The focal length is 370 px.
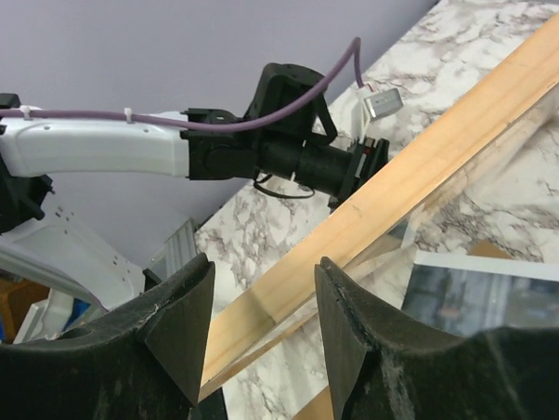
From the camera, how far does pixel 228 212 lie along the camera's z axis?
0.77 metres

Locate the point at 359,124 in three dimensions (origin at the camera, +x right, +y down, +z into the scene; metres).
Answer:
(0.096, -0.102, 0.436)

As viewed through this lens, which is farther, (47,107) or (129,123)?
(47,107)

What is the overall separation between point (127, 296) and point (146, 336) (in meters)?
0.49

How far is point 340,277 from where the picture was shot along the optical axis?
11.5 cm

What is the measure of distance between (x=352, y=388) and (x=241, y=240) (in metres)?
0.62

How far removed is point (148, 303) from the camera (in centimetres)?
9.3

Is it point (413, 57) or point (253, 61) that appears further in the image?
point (253, 61)

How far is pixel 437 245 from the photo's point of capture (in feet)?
1.41

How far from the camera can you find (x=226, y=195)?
0.85 meters

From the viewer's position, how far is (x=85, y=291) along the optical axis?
2.605 ft

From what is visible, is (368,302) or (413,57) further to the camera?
(413,57)

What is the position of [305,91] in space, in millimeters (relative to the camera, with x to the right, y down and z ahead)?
(27, -121, 375)

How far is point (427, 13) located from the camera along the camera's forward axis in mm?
690

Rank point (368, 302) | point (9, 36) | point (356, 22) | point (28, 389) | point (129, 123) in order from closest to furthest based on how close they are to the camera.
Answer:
point (28, 389), point (368, 302), point (129, 123), point (9, 36), point (356, 22)

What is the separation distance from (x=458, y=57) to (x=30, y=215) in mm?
635

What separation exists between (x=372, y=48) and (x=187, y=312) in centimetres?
77.4

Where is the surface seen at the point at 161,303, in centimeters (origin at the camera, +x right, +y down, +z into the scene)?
(-3.1, 2.4, 9.3)

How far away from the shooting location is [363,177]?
0.42 metres

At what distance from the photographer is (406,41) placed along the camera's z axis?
27.00 inches

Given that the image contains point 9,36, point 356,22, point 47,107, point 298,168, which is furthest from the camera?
point 356,22

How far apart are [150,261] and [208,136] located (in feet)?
1.96

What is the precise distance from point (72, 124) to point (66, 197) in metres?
0.46
